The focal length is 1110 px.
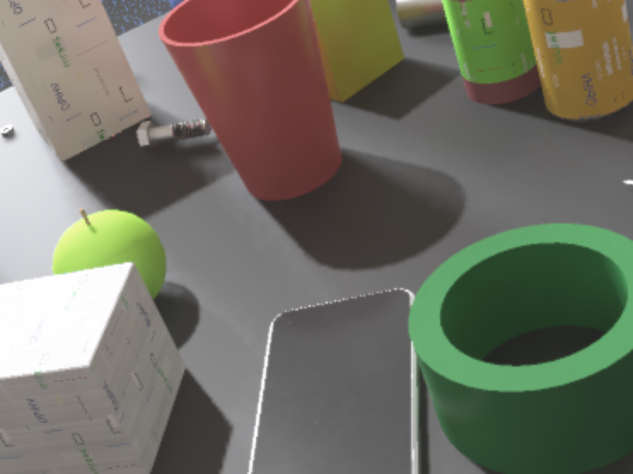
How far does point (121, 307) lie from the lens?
1.662ft

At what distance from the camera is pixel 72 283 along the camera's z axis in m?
0.526

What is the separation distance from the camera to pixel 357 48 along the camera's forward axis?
2.428 ft

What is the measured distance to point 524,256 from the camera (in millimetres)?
484

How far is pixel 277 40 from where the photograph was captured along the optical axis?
60.2 cm

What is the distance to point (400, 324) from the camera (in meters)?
0.526

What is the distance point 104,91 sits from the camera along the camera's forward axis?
0.795 metres

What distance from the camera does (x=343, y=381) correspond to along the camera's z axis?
50.6 cm
